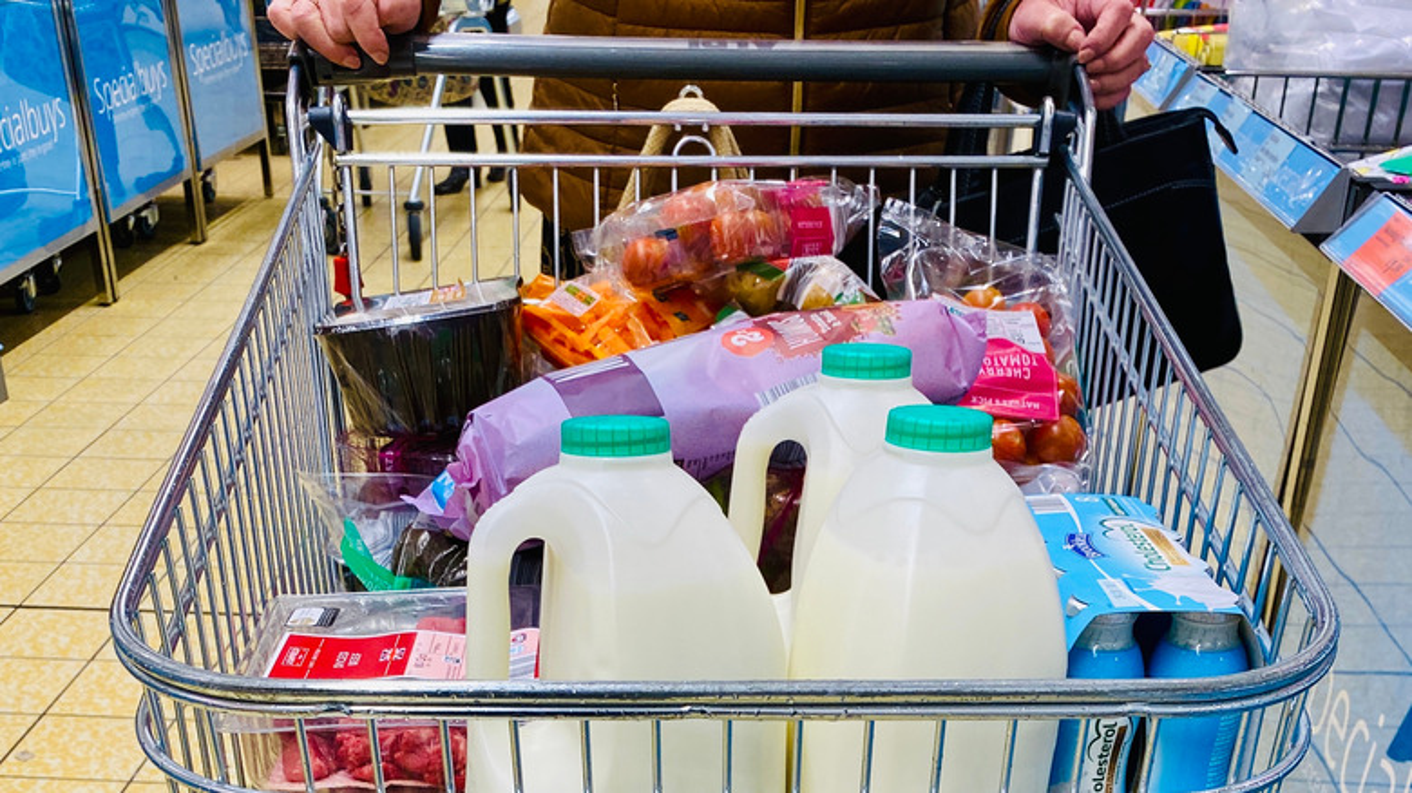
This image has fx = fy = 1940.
depth at the green bottle cap near (x=614, y=437) = 77.9 cm
the cart handle near (x=708, y=60) depth from viewpoint = 112.9 cm
camera range to the black handbag = 129.0 cm
more distant of the point at (x=658, y=556) / the point at (x=395, y=19) = The point at (x=395, y=19)
the point at (x=627, y=435) distance from lens = 77.9 cm
